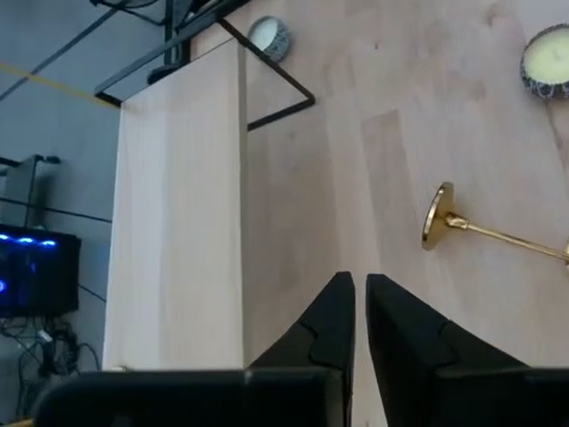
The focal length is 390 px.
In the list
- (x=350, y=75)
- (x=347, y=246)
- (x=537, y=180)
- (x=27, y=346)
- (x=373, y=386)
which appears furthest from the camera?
(x=27, y=346)

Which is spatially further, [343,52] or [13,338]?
[13,338]

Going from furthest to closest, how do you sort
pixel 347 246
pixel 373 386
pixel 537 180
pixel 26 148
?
pixel 26 148, pixel 347 246, pixel 373 386, pixel 537 180

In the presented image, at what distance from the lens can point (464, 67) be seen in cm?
39.8

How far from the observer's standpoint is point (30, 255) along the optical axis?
2.324m

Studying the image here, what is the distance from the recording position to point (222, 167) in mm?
371

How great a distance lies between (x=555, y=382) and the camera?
0.032 metres

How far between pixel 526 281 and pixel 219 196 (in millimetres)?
291

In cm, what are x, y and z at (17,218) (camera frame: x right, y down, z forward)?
(-187.0, 3.8, 285.6)

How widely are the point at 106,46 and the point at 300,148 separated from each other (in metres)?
2.930

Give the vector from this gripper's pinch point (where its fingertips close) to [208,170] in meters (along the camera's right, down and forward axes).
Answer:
(-0.094, -0.062, 0.274)

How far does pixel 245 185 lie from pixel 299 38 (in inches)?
11.86

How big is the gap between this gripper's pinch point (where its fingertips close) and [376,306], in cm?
2.3

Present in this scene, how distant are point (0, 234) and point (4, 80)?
242.7 centimetres

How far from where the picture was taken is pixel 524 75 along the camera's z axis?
331 millimetres

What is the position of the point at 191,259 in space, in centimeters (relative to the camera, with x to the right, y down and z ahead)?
(-8.7, 4.3, 37.3)

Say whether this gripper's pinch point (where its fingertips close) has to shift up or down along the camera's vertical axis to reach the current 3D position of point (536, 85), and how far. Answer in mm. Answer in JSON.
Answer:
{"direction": "up", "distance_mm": 135}

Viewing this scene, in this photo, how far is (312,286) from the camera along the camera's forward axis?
457mm

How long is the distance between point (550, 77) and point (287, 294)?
35.6cm

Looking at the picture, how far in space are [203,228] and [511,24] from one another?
37.6 centimetres

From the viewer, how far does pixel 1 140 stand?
3660 millimetres

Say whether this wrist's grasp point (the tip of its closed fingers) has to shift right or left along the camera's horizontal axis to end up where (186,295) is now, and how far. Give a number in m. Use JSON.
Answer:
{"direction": "left", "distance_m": 0.110}

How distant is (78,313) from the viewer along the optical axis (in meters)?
2.429

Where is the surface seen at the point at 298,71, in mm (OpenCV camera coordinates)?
(20, -198, 538)

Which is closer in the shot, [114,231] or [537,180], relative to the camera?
[537,180]

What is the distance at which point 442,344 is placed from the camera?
0.205 ft

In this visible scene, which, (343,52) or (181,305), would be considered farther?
(343,52)
